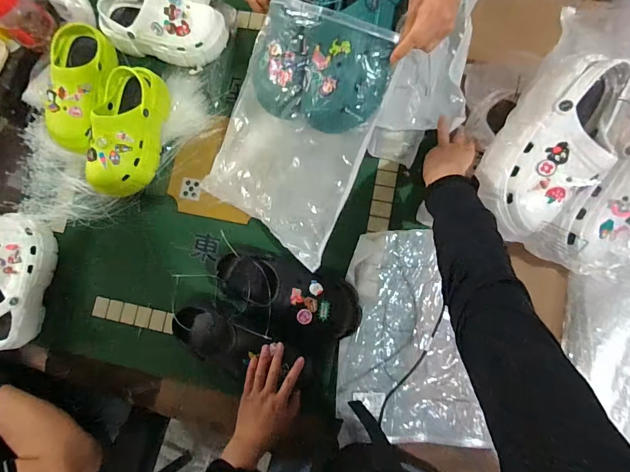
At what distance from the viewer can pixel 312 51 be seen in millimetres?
514

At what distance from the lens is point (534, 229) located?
1.791 ft

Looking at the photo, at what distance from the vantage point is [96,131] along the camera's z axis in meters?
0.627

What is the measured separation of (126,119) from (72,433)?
53.0cm

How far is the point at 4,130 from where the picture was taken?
30.13 inches

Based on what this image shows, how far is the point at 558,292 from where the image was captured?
67.6cm

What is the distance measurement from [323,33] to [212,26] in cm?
31.8

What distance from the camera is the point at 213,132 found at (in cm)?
72.9

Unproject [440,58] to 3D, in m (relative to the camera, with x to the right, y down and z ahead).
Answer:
(0.231, -0.330, 0.686)

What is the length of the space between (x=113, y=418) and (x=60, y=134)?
1.899 ft

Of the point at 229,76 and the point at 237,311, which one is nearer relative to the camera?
the point at 237,311

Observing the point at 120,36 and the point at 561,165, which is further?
the point at 120,36

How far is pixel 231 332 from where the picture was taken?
1.884ft

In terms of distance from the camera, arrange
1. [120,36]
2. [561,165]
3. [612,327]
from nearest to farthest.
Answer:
1. [561,165]
2. [612,327]
3. [120,36]

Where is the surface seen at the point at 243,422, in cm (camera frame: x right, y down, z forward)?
(-11.1, 28.6, 54.4)

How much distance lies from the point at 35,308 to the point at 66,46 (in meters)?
0.519

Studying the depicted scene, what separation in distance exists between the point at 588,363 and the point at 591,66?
0.454m

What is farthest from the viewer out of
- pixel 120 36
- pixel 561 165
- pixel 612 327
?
pixel 120 36

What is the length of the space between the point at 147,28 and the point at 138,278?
1.600 ft

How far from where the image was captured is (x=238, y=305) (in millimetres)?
596

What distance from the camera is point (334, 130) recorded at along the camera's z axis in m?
0.545

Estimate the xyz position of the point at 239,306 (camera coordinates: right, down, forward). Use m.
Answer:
(-0.128, 0.119, 0.595)

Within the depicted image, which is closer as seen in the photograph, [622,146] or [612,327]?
[622,146]
